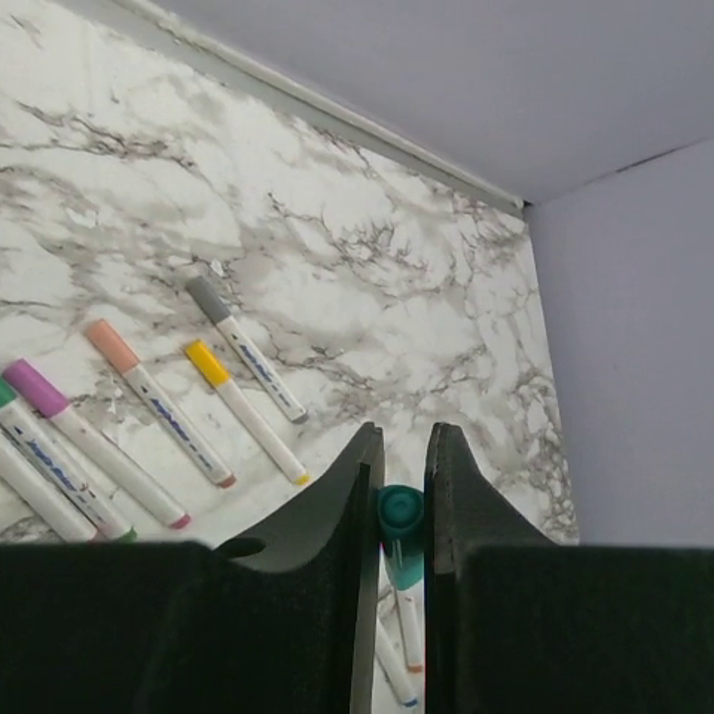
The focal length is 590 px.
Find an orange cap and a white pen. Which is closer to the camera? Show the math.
Orange cap: pixel (100, 333), depth ≈ 31.4 cm
White pen: pixel (200, 289), depth ≈ 37.0 cm
Compare the depths: 31.4 < 37.0
Answer: orange cap
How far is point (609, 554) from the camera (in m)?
0.034
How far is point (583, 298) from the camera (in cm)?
81.8
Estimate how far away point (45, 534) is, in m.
0.281
